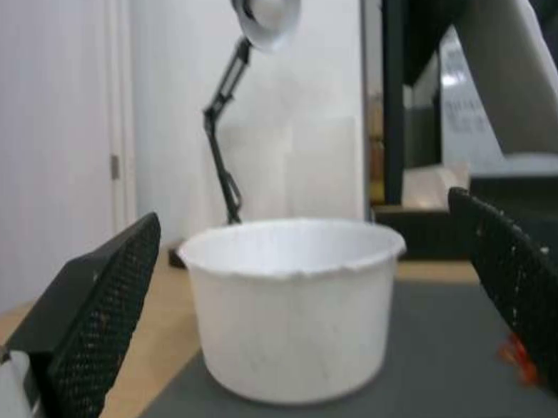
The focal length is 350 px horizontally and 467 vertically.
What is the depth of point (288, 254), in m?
0.52
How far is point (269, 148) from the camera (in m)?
0.92
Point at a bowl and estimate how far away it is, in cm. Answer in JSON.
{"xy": [291, 306], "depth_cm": 30.2}
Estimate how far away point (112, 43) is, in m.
0.84
